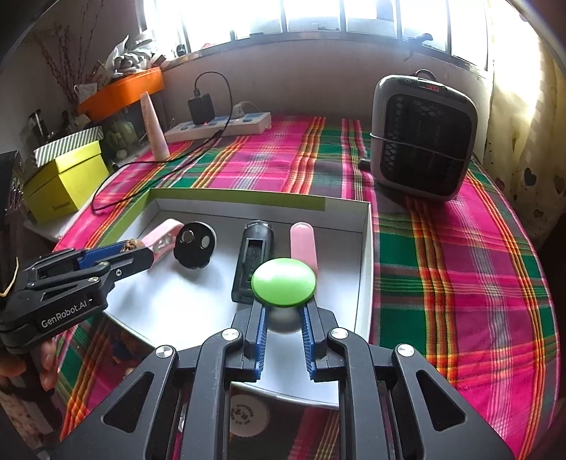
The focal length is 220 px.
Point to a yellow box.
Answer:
(65,180)

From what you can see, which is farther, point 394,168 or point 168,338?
point 394,168

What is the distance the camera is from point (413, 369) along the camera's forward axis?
0.175 ft

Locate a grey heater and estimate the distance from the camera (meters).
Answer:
(423,136), 0.163 meters

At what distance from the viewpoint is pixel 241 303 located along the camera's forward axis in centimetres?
14.9

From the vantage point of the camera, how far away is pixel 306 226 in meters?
0.16

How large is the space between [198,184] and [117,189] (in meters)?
0.20

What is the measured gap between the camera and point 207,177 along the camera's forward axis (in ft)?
0.94

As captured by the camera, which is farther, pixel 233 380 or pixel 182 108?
pixel 182 108

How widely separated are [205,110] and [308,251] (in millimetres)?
428

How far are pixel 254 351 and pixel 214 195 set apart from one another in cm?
16.4

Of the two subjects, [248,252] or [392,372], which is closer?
[392,372]

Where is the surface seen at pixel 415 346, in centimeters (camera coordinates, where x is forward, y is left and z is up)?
(11.5, -9.2, -7.4)

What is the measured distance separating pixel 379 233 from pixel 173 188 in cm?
21.6

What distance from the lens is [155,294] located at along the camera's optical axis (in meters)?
0.16

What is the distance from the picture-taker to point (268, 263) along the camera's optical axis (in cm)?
12.0

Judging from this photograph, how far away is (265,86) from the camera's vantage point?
1.484 feet

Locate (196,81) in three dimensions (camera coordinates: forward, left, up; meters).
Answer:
(0.402, 0.208, 0.381)

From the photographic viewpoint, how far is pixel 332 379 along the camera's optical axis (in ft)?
0.22
